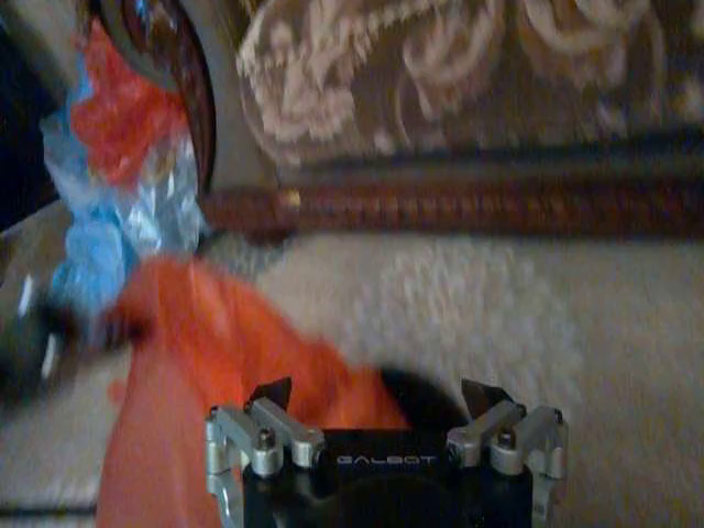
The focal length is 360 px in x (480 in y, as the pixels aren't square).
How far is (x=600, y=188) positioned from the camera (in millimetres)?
608

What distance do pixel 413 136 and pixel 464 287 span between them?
0.302 metres

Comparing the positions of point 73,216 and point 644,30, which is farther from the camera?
point 73,216

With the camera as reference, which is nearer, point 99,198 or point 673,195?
point 673,195

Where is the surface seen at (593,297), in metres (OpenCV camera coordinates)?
(0.443, 0.037, 0.669)

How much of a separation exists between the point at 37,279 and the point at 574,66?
1.627 metres

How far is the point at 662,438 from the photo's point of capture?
516mm

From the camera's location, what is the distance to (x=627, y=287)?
661 millimetres

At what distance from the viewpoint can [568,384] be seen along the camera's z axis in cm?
59.4

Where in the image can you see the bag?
[187, 373]

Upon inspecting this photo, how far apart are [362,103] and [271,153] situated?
0.214 meters

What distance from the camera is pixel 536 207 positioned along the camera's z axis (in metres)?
0.658

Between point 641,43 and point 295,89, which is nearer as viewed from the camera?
point 641,43

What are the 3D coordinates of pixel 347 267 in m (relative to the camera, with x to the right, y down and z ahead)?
(-0.024, -0.006, 0.889)

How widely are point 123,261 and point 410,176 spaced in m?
0.787

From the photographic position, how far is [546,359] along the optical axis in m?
0.629

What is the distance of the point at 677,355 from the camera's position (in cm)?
57.3

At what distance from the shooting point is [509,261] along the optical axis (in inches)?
30.25
